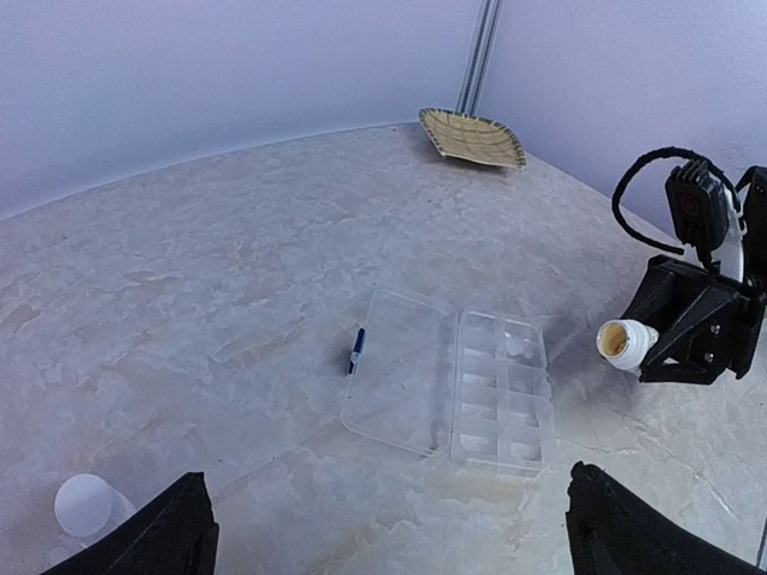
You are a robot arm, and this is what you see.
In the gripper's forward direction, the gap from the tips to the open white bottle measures 11.4 centimeters.
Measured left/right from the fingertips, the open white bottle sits 13.5 centimeters to the right.
